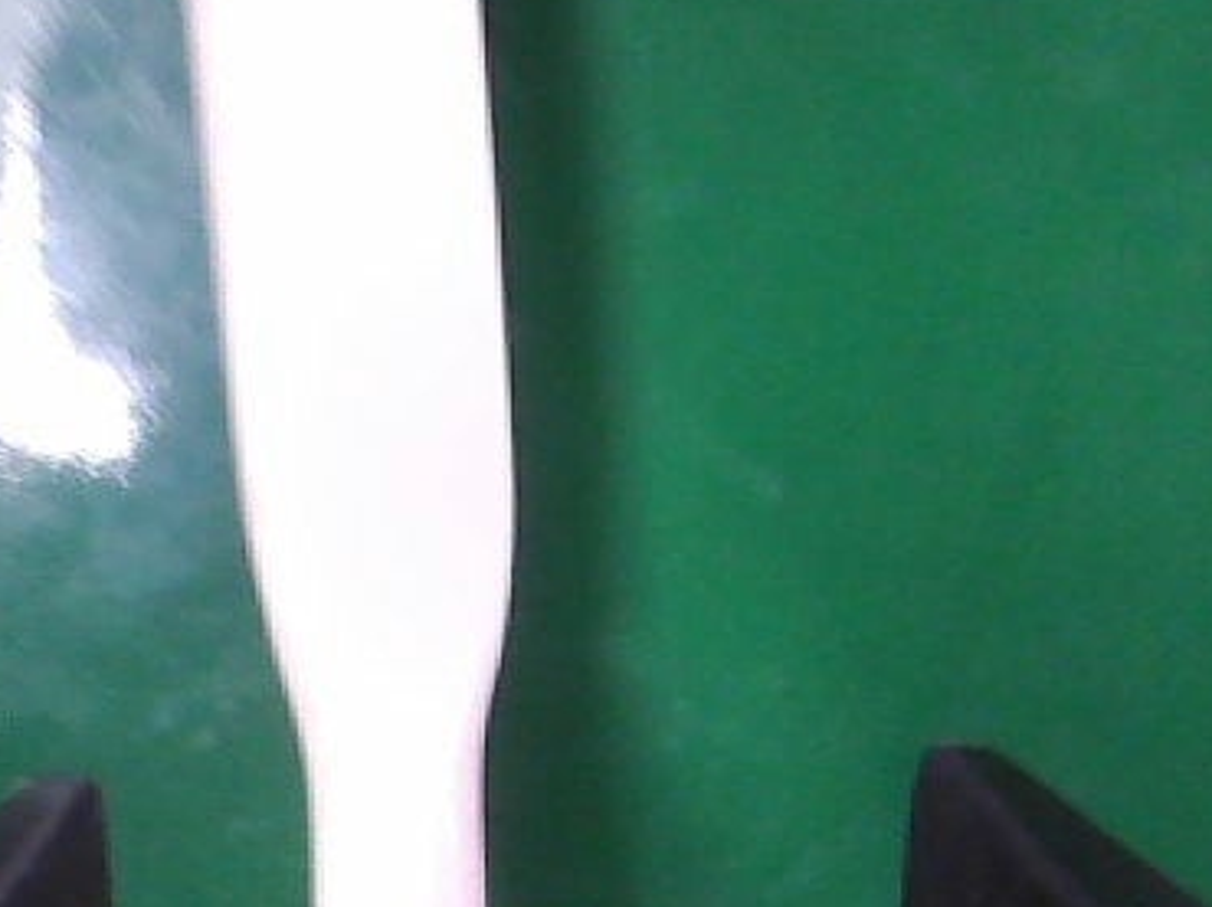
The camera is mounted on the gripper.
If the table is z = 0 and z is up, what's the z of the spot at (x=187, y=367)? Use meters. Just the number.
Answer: 0.000
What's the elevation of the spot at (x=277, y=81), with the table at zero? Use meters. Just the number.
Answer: 0.054
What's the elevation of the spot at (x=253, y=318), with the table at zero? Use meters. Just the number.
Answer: 0.052
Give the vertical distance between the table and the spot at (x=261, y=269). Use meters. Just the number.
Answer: 0.053
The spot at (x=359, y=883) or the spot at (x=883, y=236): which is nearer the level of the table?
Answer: spot at (x=883, y=236)
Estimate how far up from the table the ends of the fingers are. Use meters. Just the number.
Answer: 0.158
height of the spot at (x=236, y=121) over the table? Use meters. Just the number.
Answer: 0.052
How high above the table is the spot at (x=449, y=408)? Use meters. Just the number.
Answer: 0.054
